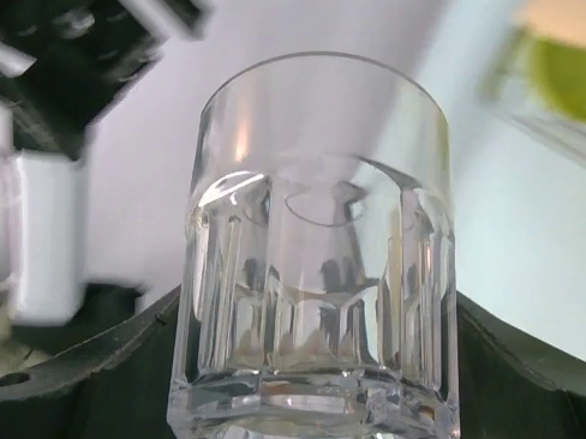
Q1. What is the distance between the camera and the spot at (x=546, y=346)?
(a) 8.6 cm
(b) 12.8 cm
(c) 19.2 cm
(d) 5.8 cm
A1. (a)

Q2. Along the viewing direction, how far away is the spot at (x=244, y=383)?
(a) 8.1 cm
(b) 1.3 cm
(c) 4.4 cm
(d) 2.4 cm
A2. (a)

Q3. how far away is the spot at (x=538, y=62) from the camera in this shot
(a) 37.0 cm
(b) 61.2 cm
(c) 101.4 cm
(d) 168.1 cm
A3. (a)

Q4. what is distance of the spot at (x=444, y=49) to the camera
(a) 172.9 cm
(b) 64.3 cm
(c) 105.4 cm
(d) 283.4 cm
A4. (b)

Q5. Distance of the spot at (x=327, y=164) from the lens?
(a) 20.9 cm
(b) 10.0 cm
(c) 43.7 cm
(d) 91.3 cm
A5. (b)

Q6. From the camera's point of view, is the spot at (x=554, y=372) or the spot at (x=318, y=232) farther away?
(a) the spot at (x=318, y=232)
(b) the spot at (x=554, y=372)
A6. (a)

